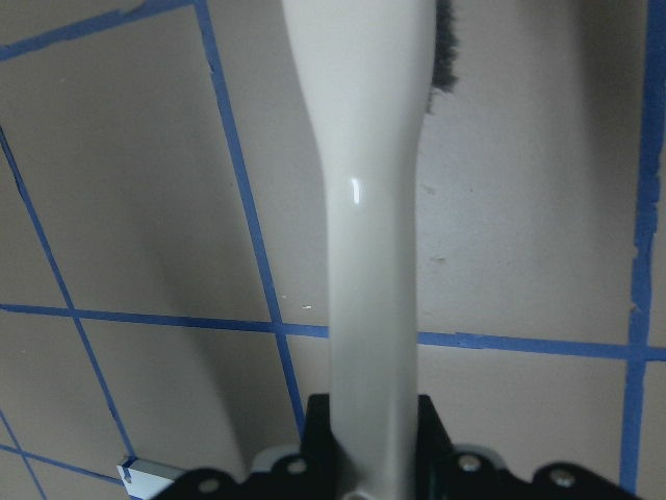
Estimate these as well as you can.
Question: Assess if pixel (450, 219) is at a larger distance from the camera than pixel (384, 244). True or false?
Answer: true

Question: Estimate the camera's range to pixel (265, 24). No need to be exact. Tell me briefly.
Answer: Around 28 cm.

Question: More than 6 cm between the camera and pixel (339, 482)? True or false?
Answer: true

